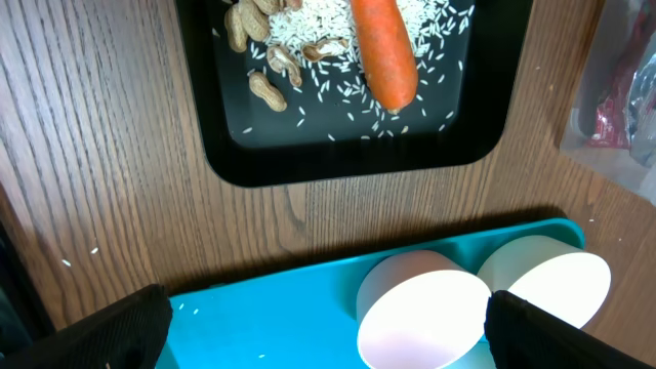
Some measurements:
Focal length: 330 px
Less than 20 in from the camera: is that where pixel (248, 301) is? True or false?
True
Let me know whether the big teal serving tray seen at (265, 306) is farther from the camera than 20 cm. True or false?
True
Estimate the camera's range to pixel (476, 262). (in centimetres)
Roughly 32.1 cm
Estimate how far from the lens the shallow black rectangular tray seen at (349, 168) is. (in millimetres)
Roughly 217 mm
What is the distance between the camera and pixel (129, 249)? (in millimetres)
Roughly 245 mm
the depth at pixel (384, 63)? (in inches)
Roughly 7.5 in
